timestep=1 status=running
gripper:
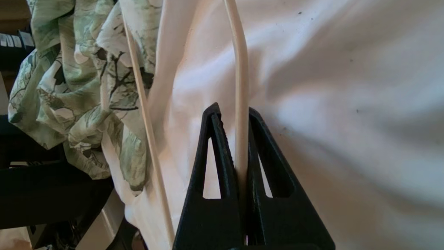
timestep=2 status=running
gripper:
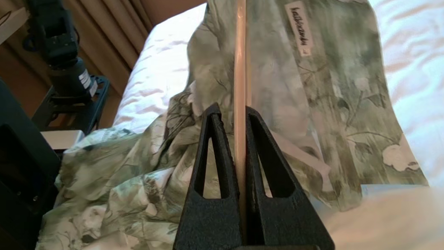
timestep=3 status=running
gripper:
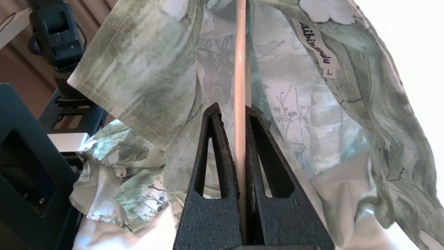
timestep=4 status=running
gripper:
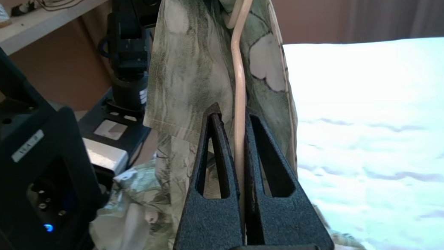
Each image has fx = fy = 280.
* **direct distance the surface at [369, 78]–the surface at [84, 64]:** 168.8 centimetres
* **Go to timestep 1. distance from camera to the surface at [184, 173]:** 18.9 centimetres
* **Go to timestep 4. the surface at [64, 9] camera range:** 118.6 centimetres
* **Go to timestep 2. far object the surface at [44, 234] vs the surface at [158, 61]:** The surface at [158, 61]
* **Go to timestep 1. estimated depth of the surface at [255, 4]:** 10.3 centimetres
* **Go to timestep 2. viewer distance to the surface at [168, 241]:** 33.2 centimetres
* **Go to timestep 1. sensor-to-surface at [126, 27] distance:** 16.9 centimetres
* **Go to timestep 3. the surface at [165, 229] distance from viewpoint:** 38.7 centimetres
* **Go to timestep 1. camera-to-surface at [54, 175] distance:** 40.8 centimetres
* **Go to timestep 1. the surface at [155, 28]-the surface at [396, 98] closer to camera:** The surface at [396, 98]
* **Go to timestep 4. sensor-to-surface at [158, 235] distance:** 38.2 centimetres
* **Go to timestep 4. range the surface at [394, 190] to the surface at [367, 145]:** 9.9 centimetres
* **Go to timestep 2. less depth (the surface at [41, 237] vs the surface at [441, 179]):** The surface at [441, 179]
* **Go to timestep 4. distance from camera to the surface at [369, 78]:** 64.5 centimetres
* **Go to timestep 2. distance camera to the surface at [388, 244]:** 26.9 centimetres
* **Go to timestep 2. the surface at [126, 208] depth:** 35.7 centimetres
